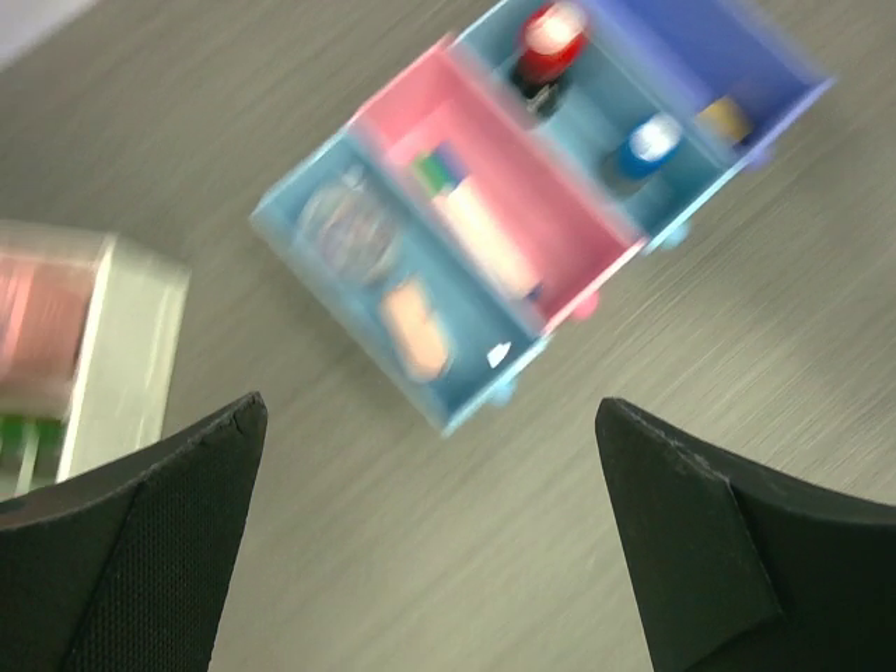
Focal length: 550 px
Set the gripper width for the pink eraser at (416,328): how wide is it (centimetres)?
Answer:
3 centimetres
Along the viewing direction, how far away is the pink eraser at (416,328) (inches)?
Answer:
13 inches
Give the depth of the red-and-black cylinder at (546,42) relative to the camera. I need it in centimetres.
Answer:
31 centimetres
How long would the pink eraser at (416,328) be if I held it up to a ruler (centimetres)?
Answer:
6 centimetres
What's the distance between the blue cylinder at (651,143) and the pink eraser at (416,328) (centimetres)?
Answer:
17 centimetres
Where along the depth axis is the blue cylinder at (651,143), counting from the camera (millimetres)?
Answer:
317 millimetres
